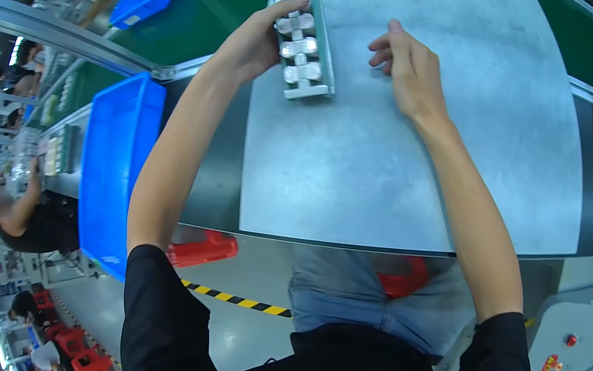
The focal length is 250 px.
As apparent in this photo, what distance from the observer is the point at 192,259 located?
1.060 metres

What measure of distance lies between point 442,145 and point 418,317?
392 mm

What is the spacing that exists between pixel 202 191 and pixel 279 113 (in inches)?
7.52

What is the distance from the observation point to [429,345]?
0.403 meters

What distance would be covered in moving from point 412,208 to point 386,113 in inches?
4.99

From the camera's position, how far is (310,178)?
33.2cm

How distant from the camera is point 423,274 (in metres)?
0.719

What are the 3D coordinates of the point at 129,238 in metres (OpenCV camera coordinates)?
(-0.212, 0.065, 0.259)

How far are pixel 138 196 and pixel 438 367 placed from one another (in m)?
0.703

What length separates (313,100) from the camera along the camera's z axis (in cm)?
33.4

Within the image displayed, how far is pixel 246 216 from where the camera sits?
360mm

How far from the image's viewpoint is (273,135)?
1.160 ft

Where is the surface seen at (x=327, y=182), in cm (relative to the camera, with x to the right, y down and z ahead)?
(4.0, -0.5, 32.4)

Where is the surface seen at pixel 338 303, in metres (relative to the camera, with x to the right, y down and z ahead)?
(0.085, 0.240, 0.465)

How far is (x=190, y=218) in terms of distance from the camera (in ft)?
1.371

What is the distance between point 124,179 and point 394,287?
680 millimetres

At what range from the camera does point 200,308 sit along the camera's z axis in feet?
0.994
